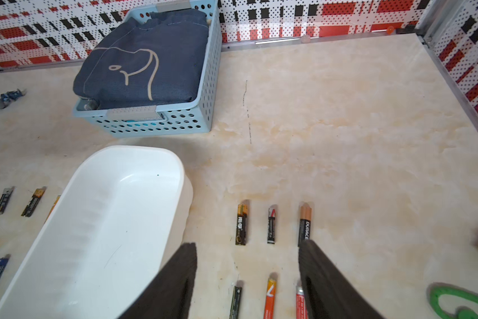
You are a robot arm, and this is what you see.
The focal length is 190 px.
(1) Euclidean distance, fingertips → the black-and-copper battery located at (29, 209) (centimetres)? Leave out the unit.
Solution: 42
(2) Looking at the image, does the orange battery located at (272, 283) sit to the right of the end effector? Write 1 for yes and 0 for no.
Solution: 1
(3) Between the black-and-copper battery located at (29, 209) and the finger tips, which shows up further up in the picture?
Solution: the black-and-copper battery located at (29, 209)
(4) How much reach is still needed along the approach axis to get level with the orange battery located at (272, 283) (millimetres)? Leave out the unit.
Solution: 73
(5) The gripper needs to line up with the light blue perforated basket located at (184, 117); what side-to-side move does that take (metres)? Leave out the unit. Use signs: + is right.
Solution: -0.10
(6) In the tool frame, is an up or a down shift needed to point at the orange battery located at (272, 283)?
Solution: down
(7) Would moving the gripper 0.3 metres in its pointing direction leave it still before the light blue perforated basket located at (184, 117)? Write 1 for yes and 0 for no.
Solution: 0
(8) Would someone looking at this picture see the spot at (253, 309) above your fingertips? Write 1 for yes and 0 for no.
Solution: 0
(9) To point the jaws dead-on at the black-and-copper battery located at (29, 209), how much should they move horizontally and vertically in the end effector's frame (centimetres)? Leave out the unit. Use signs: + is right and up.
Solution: (-36, -14)
